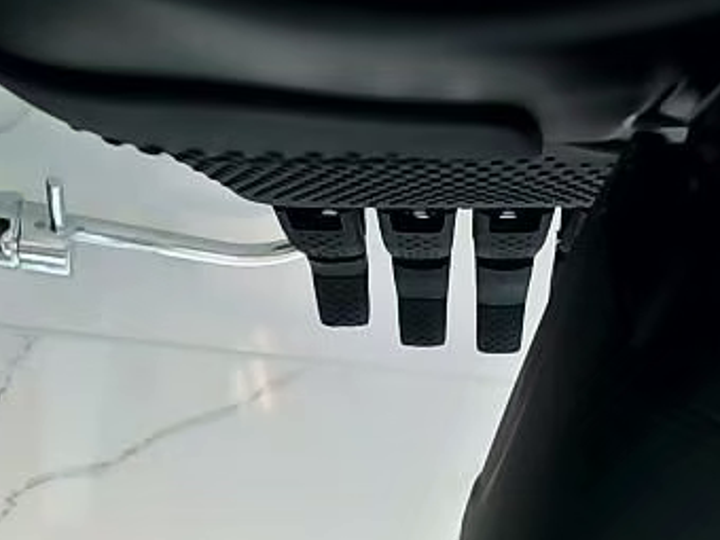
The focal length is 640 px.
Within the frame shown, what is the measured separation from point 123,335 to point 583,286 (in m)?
0.685

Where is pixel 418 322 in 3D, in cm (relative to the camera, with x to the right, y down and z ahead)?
(1.8, 1.7, 20.2)

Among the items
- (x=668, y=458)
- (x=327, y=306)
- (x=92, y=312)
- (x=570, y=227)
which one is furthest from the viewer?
(x=92, y=312)

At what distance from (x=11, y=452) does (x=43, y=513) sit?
9.3 cm

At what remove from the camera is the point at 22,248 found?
1.575 ft

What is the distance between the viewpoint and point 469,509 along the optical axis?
7.3cm

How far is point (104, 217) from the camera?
632 mm

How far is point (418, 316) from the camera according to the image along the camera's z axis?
0.198 meters

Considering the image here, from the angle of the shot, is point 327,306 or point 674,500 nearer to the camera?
point 674,500

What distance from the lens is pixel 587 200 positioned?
3.96 inches

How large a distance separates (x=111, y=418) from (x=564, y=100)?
74.9 centimetres

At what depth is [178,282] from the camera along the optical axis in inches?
26.50

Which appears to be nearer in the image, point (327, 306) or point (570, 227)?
point (570, 227)

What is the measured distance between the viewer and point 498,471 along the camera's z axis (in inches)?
2.56

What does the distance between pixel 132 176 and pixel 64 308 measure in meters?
0.148

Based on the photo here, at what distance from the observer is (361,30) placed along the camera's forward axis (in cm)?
5.2

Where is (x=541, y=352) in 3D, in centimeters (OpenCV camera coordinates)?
(1.7, 0.8, 6.0)

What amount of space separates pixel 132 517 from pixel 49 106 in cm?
82.2

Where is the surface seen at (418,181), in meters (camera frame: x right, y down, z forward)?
(0.009, -0.013, 0.097)

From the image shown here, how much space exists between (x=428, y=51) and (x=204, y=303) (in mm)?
658

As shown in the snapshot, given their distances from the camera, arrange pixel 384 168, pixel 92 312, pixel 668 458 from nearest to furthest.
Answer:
pixel 668 458 → pixel 384 168 → pixel 92 312

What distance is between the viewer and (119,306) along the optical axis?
67.2cm

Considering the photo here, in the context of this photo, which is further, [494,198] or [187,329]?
[187,329]
